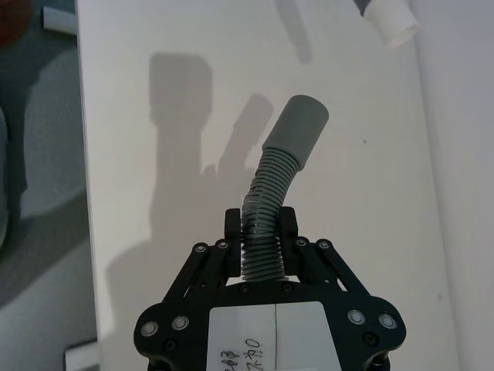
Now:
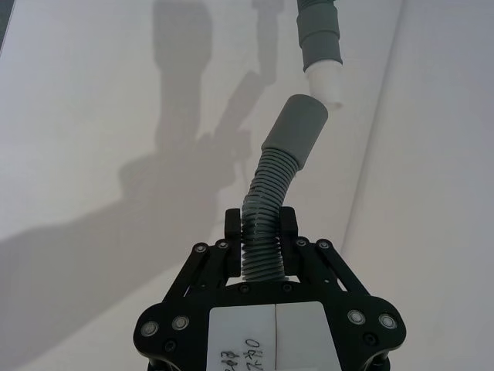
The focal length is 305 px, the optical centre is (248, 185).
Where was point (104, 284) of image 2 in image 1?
hidden
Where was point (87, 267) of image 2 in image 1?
hidden
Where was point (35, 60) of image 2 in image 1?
[112, 119]
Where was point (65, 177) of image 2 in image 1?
[171, 214]
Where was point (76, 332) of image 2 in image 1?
hidden
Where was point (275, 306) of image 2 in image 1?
on the gripper
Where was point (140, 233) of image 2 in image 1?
hidden
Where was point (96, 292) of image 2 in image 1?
hidden
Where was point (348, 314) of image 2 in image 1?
on the gripper
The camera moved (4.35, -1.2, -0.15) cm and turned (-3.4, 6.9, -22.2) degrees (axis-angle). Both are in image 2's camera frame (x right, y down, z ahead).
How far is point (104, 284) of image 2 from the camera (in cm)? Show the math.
Match in image 1: hidden, so can't triangulate
Depth by eye ≈ 21.6 cm
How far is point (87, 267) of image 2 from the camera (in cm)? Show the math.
Match in image 1: hidden, so can't triangulate
Depth by eye ≈ 20.8 cm
